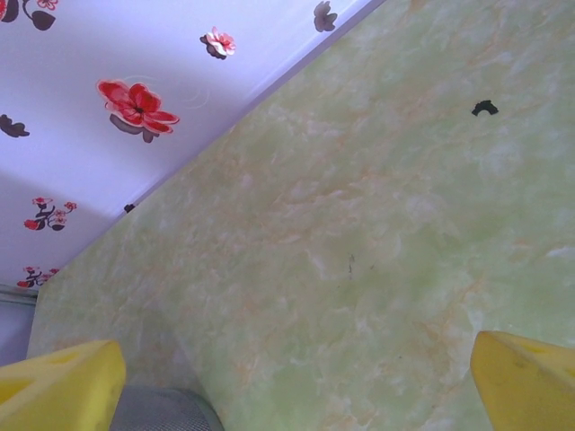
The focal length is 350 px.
Q: So is pixel [459, 179] further from the camera than 70 centimeters, would you say? Yes or no?
A: No.
Q: what is distance of pixel [47, 45] to the camera
Reply in plain English.
A: 42.1 centimeters.
Q: Please identify which of pixel [239, 57] and pixel [317, 165] is nearest the camera. Reply in plain English.
A: Pixel [317, 165] is the nearer one.
Q: Give the depth of pixel [20, 57] relative to the camera. Reply in plain English.
A: I'd estimate 42.6 centimeters.
